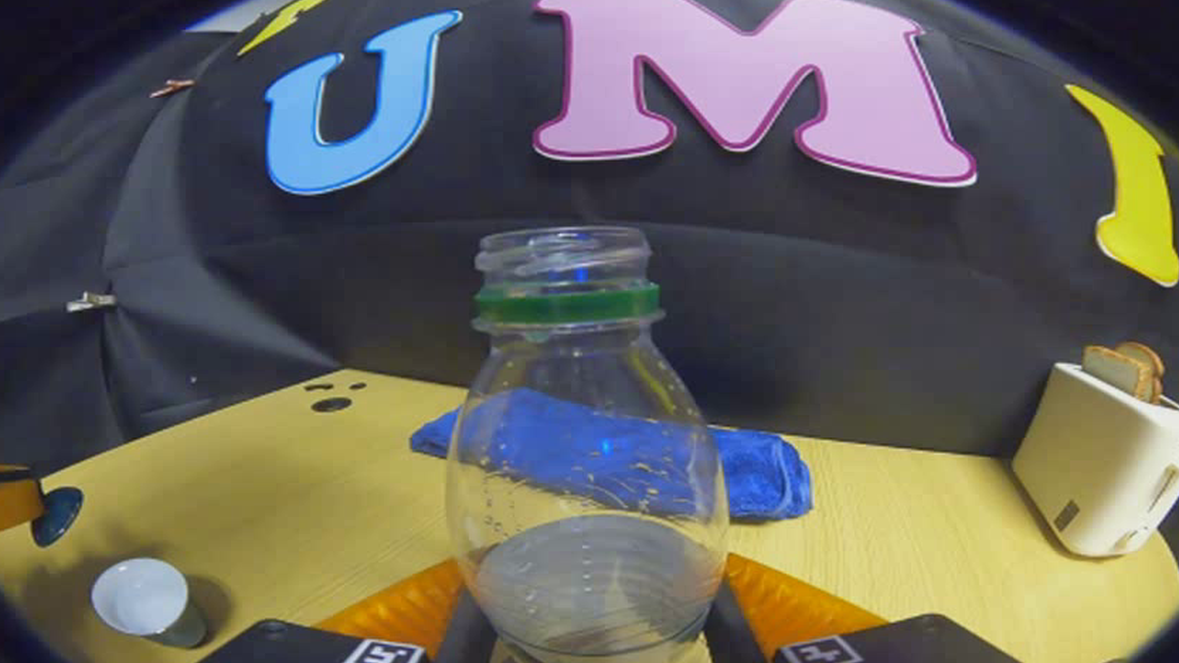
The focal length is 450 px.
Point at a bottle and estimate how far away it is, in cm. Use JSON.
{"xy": [584, 503], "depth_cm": 8.7}
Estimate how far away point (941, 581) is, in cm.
20.0
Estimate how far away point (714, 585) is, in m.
0.105
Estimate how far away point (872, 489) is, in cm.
31.2
